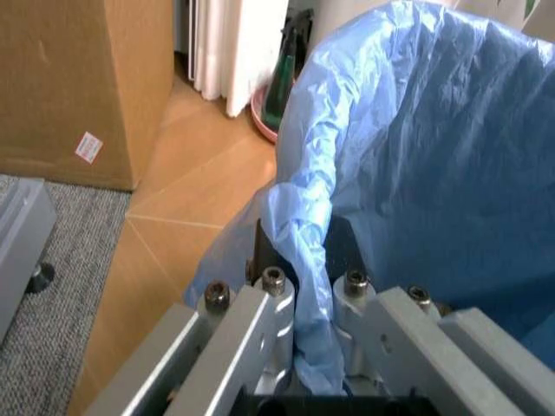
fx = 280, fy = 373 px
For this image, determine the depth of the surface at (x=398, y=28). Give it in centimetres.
13.3 cm
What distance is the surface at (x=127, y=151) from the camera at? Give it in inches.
18.8 in
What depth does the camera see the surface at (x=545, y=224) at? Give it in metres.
0.175 m
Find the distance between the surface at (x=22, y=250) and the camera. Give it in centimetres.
36.4 cm
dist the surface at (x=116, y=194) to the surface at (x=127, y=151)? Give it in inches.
3.4 in
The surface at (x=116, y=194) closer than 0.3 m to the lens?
nope
